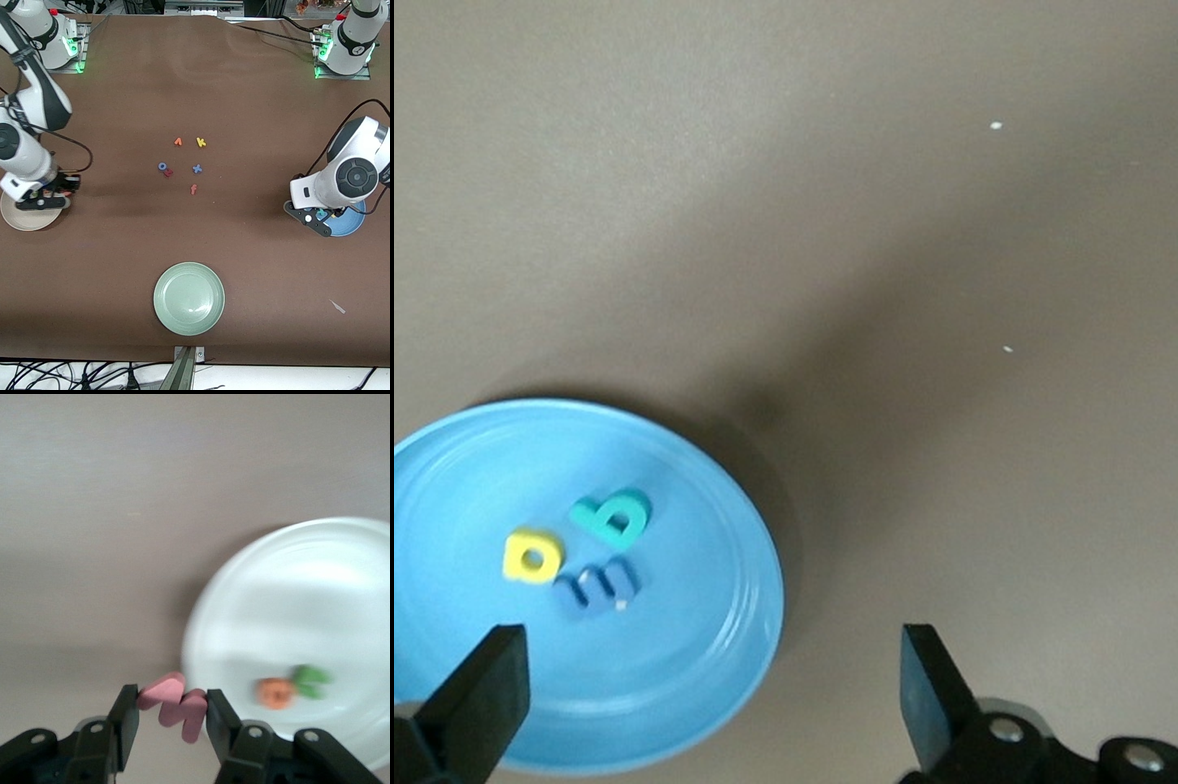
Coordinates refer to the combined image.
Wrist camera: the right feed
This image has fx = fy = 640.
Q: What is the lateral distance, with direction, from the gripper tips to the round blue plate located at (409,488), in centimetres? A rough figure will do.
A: left 14 cm
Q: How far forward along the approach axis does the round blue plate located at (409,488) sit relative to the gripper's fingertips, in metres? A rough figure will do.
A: 0.11 m
